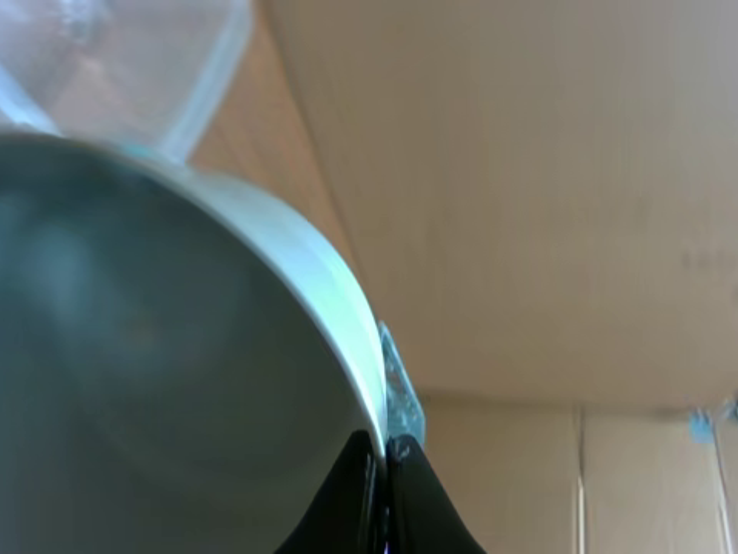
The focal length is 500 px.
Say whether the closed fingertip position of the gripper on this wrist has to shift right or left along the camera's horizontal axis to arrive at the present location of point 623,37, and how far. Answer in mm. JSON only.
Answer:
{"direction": "right", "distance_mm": 256}

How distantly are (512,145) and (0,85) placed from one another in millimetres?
530

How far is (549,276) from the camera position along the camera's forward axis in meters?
0.845

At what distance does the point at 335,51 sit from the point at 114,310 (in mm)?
508

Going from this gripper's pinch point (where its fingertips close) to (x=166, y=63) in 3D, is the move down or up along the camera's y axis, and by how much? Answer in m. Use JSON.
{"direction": "up", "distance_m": 0.159}

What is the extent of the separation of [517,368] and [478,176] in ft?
2.081

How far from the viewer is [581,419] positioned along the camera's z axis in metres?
1.306

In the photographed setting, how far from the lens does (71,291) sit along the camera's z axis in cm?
13.9

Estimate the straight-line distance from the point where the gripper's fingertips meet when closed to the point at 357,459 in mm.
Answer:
17

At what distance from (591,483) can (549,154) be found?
0.971 m

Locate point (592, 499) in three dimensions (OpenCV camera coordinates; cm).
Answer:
(56.1, 55.7, 122.7)

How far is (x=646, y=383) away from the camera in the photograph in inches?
44.42

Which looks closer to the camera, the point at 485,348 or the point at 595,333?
the point at 595,333

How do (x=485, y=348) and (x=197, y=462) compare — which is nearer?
(x=197, y=462)

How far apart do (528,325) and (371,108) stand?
1.888ft

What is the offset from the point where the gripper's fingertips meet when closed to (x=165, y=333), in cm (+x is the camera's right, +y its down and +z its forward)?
(-6.1, -1.8, 5.3)

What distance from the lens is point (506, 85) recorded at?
56.6cm

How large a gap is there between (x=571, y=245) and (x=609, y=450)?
765 mm

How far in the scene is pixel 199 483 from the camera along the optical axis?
0.151 metres

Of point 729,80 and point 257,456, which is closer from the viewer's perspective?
point 257,456

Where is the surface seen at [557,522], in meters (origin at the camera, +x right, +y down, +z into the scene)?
(0.469, 0.610, 1.220)

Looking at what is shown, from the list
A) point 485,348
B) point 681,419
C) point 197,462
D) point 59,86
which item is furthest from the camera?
point 681,419

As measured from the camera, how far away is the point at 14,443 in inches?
5.21

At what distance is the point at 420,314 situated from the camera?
103.9 centimetres

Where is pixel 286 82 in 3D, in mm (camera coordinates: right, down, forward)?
(-99, -236, 609)

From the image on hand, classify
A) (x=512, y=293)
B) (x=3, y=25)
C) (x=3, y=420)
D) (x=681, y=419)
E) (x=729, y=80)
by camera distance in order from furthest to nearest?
(x=681, y=419), (x=512, y=293), (x=729, y=80), (x=3, y=25), (x=3, y=420)

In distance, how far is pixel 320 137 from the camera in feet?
2.260
